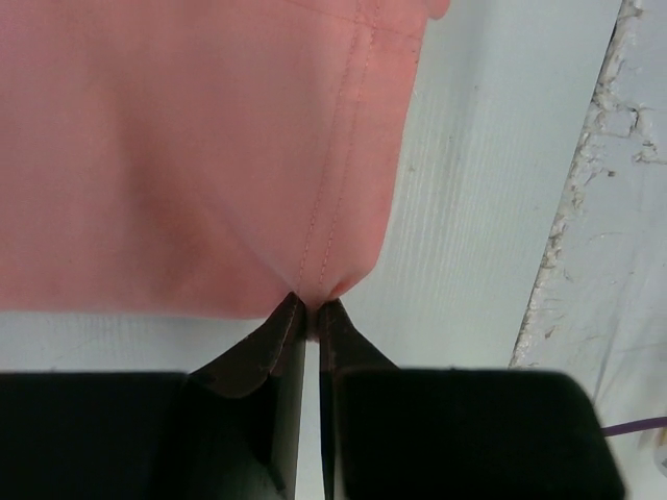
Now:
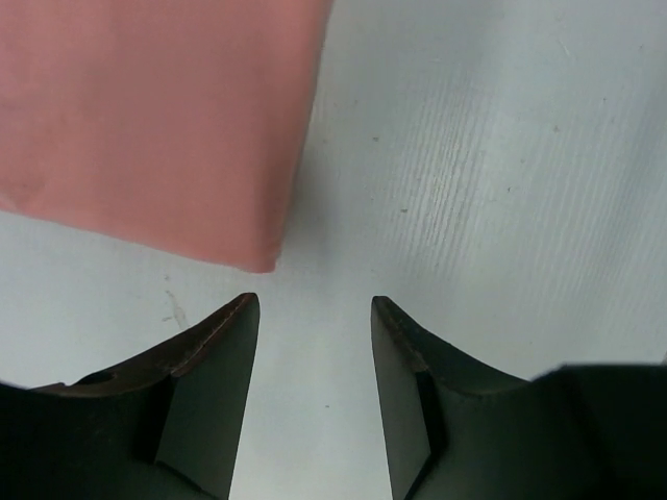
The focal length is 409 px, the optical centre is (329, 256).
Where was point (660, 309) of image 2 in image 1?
[505, 320]
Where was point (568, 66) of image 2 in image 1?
[417, 104]
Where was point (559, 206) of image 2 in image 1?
[420, 243]
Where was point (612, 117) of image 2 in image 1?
[458, 153]
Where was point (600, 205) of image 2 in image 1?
[455, 237]
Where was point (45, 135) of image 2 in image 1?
out of view
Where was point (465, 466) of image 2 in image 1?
on the gripper
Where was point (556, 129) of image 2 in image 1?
[411, 168]
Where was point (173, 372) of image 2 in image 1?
on the gripper
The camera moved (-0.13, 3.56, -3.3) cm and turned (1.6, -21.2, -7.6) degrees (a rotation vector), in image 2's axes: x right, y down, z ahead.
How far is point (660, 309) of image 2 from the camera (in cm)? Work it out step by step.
In image 1: (505, 320)
Lens distortion: small
Corrected for the turn = (505, 320) rotated by (-1.6, 21.2, 7.6) degrees = (717, 393)
Disparity in y = 393 - 309 = 84 px
Pixels from centre = 393 - 256 = 137 px
Depth = (focal length * move down - pixels from centre * move ahead) / disparity = (409 * 3.56 - 137 * (-3.3)) / 84 = (1456.04 - (-452.1)) / 84 = 1908.14 / 84 = 22.7 cm
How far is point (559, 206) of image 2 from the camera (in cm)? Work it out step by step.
In image 1: (420, 243)
Lens distortion: small
Corrected for the turn = (420, 243) rotated by (-1.6, 21.2, 7.6) degrees = (602, 279)
Disparity in y = 279 - 206 = 73 px
Pixels from centre = 279 - 256 = 23 px
Depth = (focal length * move down - pixels from centre * move ahead) / disparity = (409 * 3.56 - 23 * (-3.3)) / 73 = (1456.04 - (-75.9)) / 73 = 1531.94 / 73 = 21.0 cm
